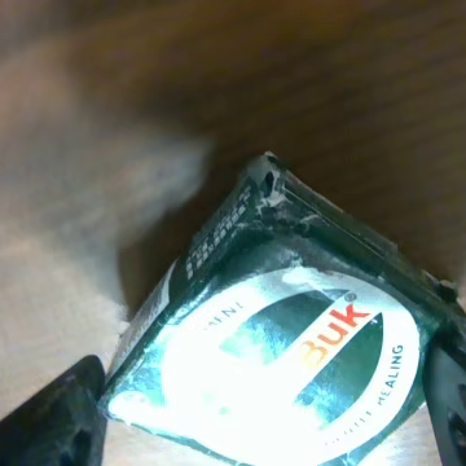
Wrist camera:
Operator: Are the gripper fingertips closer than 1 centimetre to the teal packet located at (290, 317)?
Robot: no
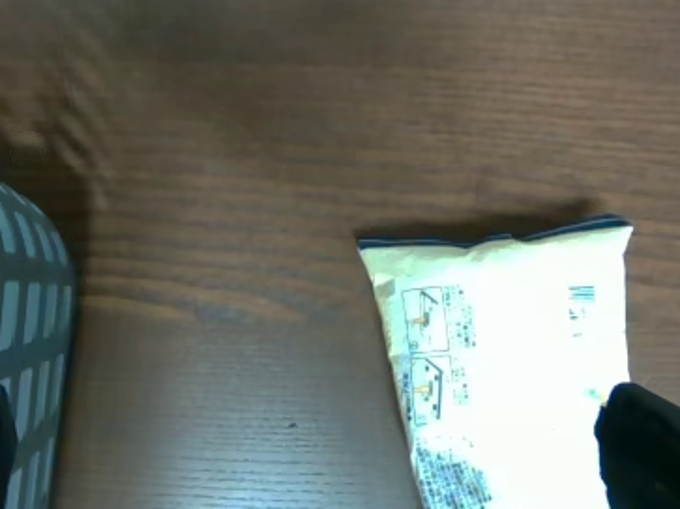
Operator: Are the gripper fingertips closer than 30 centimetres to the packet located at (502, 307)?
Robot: yes
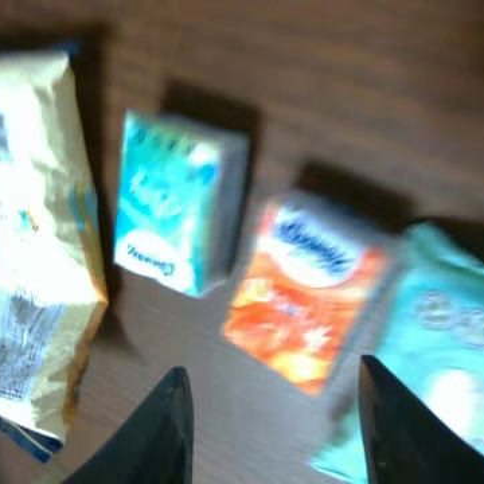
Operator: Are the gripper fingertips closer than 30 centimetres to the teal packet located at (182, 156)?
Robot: yes
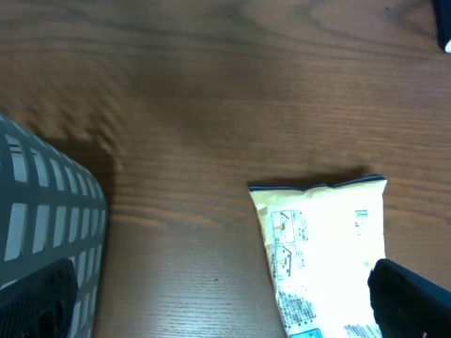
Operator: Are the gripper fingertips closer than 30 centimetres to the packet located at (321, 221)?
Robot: yes
